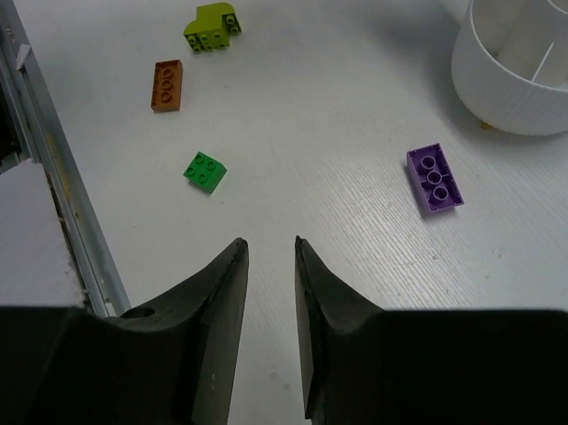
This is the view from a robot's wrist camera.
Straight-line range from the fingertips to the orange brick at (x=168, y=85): 36 centimeters.
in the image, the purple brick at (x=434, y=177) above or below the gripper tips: Above.
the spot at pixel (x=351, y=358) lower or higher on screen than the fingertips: Lower.
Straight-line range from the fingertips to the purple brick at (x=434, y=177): 25 centimeters.
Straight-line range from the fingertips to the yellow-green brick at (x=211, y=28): 36 centimeters.
